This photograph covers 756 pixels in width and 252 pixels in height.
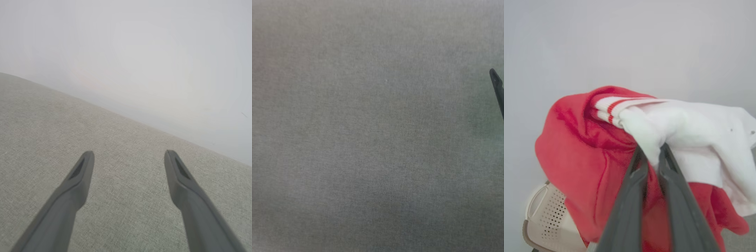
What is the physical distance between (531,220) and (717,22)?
0.694 m

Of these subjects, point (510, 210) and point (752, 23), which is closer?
point (752, 23)

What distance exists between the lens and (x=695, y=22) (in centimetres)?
31.8

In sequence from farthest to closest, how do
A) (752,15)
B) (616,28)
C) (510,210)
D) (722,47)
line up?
1. (510,210)
2. (616,28)
3. (722,47)
4. (752,15)

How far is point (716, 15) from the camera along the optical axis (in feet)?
0.966

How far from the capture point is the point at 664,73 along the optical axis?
1.398 ft

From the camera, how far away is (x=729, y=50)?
1.069ft

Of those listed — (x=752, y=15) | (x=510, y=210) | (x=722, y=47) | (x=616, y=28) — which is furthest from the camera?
(x=510, y=210)

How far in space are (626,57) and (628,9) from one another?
111 millimetres

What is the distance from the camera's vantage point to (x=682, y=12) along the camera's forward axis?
1.038 feet

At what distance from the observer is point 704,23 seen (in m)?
0.312

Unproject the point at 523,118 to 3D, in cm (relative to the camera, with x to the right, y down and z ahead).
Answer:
(-29.0, -2.2, 50.5)

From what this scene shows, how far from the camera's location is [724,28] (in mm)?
302

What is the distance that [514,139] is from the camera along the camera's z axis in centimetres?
49.5

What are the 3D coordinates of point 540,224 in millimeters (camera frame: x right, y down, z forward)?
(-271, 299, 557)

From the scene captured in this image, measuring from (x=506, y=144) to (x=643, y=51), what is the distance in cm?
42.8

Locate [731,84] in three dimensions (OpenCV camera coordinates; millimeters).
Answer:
(237, -98, 372)

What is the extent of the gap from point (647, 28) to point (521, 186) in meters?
0.546

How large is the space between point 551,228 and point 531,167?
21.3cm

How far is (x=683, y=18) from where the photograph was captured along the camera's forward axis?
12.72 inches

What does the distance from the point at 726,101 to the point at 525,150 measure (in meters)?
0.562

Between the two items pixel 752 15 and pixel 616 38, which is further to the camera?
pixel 616 38

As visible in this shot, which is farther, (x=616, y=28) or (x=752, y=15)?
(x=616, y=28)
